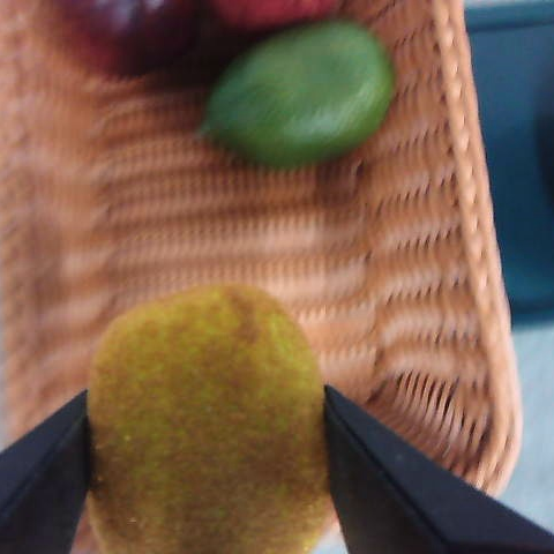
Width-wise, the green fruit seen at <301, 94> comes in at 0.057 m.
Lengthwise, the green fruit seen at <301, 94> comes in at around 0.083 m.
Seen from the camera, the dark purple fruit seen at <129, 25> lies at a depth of 0.225 m.
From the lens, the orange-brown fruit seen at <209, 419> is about 0.102 m away.
